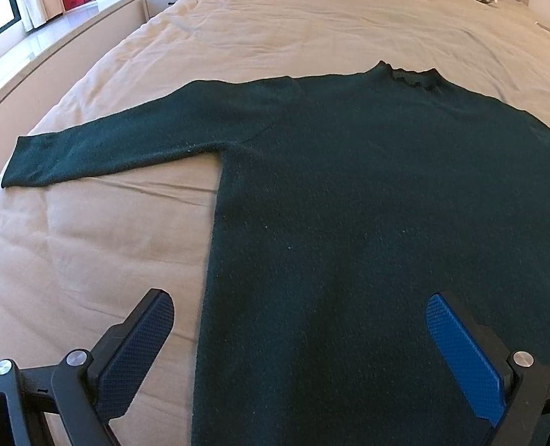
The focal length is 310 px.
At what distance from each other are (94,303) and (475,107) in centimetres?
57.3

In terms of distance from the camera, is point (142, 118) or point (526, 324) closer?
point (526, 324)

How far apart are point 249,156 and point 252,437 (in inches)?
11.74

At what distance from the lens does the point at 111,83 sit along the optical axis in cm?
54.1

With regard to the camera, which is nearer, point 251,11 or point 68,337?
point 68,337

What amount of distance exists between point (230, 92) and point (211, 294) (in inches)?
12.71

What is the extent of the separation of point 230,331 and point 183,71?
491 mm

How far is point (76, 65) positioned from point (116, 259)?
1509 millimetres

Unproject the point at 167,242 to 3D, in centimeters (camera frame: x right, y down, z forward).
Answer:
(-11.1, 2.1, 30.6)

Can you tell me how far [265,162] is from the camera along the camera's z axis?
36.2 cm

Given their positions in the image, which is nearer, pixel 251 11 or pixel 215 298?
pixel 215 298

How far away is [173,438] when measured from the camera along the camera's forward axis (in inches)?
7.62

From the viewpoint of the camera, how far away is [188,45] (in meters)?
0.609

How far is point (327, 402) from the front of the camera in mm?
201

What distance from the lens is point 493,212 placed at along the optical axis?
0.903 feet

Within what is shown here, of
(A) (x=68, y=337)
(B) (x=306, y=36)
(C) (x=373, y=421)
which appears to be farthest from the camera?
(B) (x=306, y=36)

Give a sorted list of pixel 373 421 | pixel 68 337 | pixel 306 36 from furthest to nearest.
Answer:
pixel 306 36 > pixel 68 337 > pixel 373 421

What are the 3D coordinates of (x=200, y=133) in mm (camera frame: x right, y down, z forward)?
(-101, -119, 394)

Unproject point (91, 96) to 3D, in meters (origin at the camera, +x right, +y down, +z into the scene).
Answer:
(-0.396, -0.258, 0.533)

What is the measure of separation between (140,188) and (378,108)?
333mm

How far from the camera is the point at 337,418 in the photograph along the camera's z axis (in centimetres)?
19.3

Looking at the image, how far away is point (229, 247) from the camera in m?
0.294

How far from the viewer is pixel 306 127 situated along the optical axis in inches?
15.38
